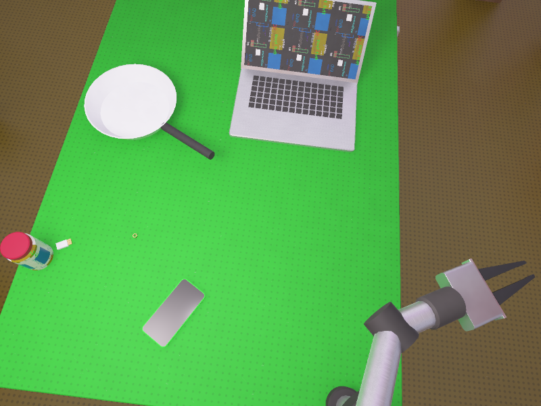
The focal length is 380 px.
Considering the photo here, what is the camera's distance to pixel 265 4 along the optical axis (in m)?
1.022

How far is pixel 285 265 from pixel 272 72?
22.41 inches

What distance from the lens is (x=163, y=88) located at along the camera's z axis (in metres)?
1.080

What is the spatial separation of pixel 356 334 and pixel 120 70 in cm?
92.6

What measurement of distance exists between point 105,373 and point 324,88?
90.4 centimetres

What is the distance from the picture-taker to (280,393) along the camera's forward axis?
0.816 meters

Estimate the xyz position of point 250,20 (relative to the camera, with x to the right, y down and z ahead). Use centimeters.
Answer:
(-5.4, -49.7, 104.7)

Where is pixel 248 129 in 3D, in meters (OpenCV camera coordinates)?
(-0.060, -0.200, 1.043)

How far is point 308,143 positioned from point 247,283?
16.01 inches

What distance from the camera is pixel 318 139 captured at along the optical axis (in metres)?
1.042

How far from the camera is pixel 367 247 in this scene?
3.108 feet

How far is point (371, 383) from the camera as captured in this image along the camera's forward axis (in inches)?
20.66

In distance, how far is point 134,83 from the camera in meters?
1.091

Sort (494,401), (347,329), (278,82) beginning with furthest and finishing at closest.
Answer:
(494,401)
(278,82)
(347,329)

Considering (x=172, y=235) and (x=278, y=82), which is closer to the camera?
(x=172, y=235)

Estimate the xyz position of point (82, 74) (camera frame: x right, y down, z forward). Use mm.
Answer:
(-1102, -754, 2244)

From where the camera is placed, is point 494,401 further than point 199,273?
Yes

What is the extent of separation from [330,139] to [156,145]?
46.8 centimetres

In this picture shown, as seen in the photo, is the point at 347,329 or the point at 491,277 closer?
the point at 491,277

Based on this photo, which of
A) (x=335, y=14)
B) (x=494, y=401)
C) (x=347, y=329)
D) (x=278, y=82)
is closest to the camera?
(x=347, y=329)

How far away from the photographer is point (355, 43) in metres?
1.061

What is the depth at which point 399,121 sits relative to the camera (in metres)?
2.229

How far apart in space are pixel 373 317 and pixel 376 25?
98.8 cm
